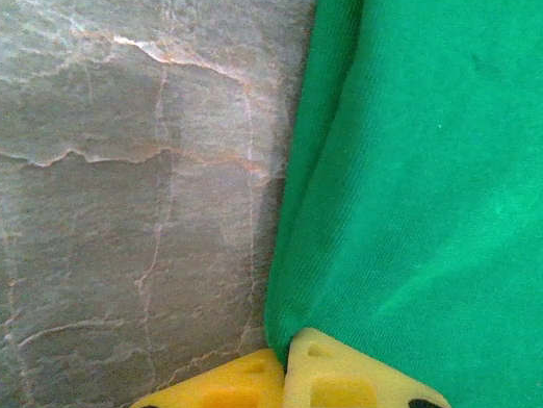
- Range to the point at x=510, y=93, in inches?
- 4 in
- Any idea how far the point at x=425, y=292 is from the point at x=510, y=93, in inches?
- 2 in
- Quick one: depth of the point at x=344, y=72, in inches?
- 3 in
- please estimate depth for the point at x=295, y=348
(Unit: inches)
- 3 in
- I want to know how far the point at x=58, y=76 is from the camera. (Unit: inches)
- 3 in
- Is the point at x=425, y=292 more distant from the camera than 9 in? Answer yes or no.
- no
